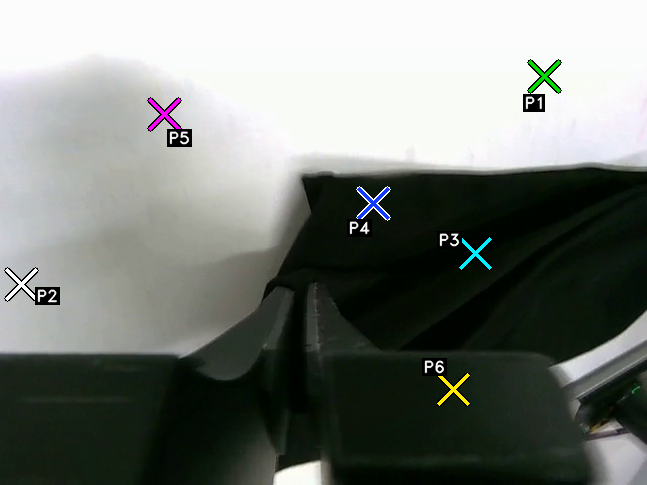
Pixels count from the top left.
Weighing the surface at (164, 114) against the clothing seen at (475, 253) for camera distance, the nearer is the surface at (164, 114).
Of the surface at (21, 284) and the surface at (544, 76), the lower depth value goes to the surface at (21, 284).
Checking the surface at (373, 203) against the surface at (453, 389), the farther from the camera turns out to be the surface at (373, 203).
